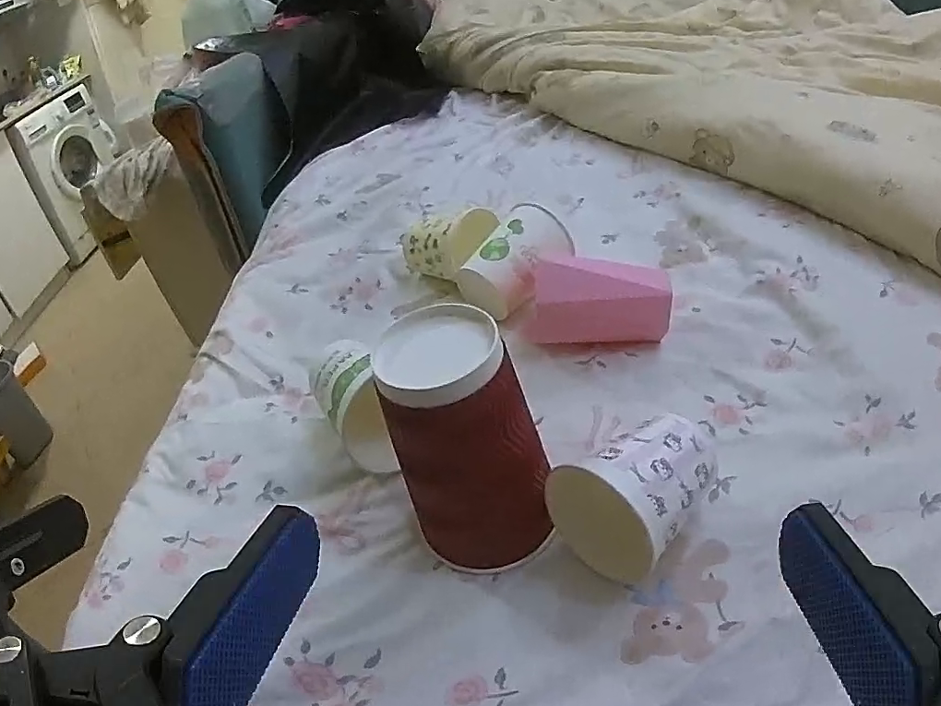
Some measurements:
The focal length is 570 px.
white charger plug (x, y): no white charger plug in this image
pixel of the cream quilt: (895, 104)
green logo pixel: (496, 249)
